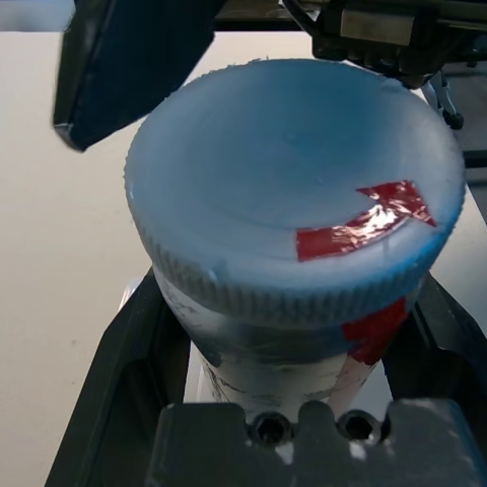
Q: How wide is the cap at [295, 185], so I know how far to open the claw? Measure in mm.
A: Somewhere near 56 mm.
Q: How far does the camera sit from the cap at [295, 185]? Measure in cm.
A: It's 6.5 cm away.
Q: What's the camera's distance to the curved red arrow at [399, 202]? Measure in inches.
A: About 2.5 in.
